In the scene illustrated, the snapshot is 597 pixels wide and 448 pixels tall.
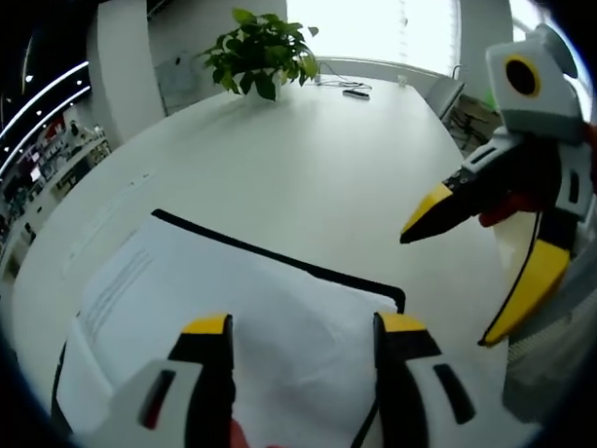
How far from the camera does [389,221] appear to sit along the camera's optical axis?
0.202 m

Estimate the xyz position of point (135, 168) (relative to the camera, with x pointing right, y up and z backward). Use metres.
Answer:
(-0.396, 0.132, -0.369)

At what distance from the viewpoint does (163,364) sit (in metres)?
0.048

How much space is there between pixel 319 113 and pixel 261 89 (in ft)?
0.637

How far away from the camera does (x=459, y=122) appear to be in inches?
54.08

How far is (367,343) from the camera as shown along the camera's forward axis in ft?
0.355

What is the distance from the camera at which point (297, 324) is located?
0.125m

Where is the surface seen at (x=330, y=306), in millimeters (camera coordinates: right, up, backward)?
(22, -56, -131)

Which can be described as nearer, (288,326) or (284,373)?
(284,373)

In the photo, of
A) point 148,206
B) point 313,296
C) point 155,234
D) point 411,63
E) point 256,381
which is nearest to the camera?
point 256,381

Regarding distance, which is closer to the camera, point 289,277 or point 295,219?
point 289,277

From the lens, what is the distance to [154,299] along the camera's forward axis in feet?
0.469

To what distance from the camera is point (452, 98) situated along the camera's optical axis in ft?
1.486

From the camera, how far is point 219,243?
18.5cm

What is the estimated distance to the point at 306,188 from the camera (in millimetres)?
248

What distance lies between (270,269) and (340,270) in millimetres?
58

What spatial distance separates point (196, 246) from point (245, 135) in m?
0.295

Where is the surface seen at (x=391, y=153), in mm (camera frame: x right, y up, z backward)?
(157, 119, -307)

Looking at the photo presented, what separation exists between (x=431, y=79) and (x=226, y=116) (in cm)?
201.9

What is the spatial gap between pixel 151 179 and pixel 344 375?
0.415 m

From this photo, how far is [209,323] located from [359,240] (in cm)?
14.7

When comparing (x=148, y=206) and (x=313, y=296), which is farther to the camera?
(x=148, y=206)

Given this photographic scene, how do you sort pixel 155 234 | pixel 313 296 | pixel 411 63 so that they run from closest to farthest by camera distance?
pixel 313 296, pixel 155 234, pixel 411 63
